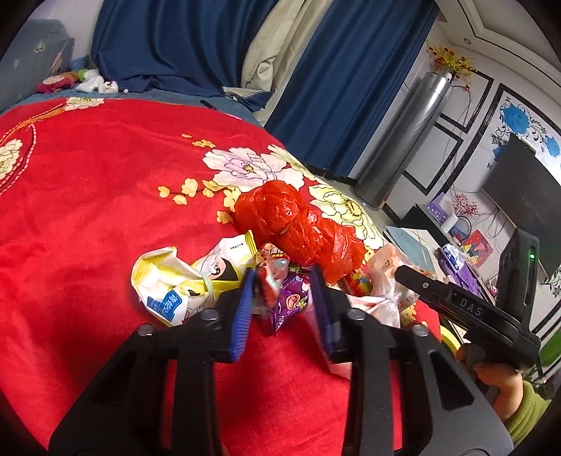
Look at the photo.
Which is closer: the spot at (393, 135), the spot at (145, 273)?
Should be the spot at (145, 273).
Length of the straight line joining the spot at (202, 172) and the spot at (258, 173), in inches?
Around 4.0 inches, point to point.
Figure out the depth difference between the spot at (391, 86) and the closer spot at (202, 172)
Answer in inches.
Roughly 53.0 inches farther from the camera.
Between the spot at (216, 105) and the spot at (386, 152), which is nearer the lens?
The spot at (216, 105), it seems.
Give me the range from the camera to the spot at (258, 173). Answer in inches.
Somewhere near 13.6 inches.
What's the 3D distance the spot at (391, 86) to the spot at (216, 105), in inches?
Roughly 67.8 inches.
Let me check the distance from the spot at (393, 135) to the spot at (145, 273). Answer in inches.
Around 98.5 inches.
